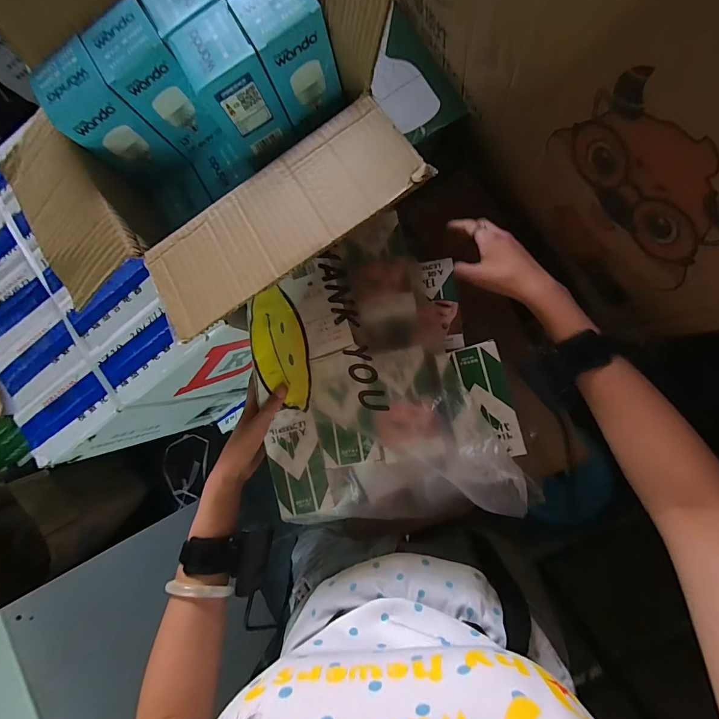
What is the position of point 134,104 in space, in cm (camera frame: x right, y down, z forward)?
(-24.6, -27.9, 39.3)

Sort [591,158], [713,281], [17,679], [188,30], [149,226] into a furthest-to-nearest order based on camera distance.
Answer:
[17,679]
[149,226]
[188,30]
[591,158]
[713,281]

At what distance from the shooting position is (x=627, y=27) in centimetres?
21.7

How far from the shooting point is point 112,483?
4.152 ft

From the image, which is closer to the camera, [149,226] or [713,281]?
[713,281]

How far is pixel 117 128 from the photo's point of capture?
40.8cm

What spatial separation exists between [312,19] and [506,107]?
20.9 cm

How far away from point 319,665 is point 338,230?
0.33 meters

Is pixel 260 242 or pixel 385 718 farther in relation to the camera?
pixel 260 242

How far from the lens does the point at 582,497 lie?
1168mm

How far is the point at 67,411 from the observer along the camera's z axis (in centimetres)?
53.9

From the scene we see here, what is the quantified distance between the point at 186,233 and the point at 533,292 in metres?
0.36

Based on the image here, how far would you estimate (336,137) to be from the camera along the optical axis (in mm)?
350

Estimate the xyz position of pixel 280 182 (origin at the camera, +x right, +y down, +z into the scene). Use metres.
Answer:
(-0.079, -0.175, 0.356)

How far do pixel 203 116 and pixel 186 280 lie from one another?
0.779ft

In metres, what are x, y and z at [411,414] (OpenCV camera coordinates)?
(0.060, 0.064, 0.420)

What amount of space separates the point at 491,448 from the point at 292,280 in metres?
0.27

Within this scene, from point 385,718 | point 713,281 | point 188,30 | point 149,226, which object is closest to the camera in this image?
point 385,718

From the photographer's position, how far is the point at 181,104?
1.371 feet

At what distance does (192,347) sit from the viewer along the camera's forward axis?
522 millimetres

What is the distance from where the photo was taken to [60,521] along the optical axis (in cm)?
119.1

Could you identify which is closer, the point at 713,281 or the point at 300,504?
the point at 713,281

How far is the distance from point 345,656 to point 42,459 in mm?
546
